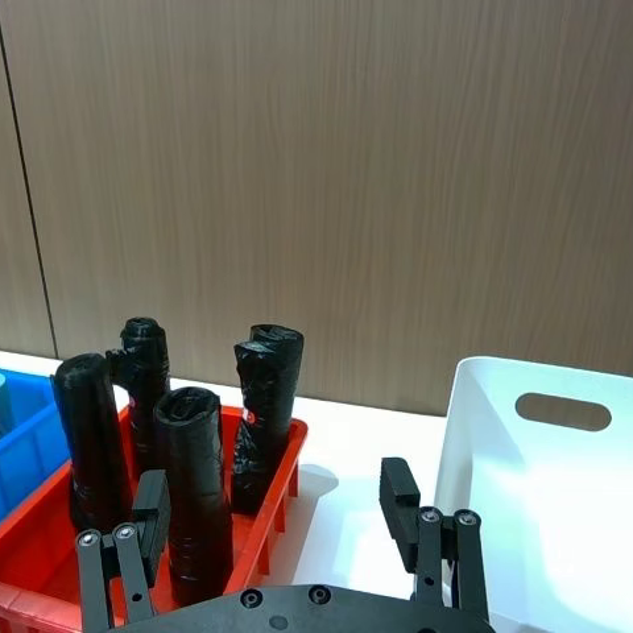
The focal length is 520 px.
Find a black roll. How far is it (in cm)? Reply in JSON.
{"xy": [99, 495], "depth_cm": 39.6}
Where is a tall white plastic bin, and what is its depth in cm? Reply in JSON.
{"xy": [583, 508], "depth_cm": 46.6}
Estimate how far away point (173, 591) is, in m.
0.377
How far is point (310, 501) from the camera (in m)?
0.485
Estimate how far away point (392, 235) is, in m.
0.559
